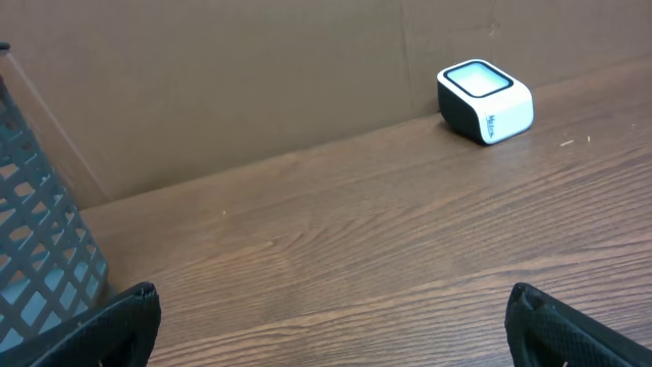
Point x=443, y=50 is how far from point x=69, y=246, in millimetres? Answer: 588
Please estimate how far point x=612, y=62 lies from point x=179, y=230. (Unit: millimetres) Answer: 793
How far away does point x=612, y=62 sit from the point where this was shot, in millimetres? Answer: 589
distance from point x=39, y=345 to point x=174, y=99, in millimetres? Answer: 598
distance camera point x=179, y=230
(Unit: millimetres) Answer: 490
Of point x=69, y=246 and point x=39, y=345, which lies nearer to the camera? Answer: point x=39, y=345
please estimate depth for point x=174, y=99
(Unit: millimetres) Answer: 586
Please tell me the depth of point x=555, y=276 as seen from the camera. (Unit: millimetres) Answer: 268
